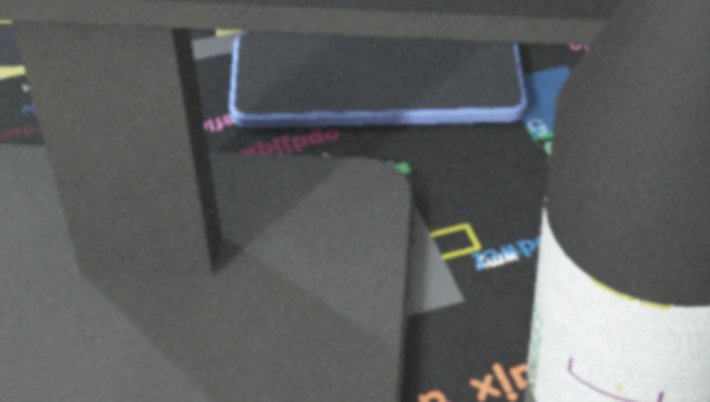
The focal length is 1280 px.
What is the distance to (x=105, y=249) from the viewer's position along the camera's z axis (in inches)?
21.49

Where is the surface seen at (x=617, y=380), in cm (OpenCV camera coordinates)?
(7.8, 5.4, 37.7)

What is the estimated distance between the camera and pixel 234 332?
0.53 m

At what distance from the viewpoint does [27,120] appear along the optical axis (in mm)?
643

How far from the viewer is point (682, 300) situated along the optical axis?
346mm

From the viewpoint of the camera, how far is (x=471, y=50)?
662 mm

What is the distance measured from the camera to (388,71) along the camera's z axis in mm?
652

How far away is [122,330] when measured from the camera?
533 millimetres

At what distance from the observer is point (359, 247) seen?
56.2 centimetres

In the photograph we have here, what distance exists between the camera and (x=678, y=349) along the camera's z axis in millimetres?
360

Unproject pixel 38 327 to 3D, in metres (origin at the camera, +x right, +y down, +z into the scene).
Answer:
(-0.126, 0.051, 0.536)
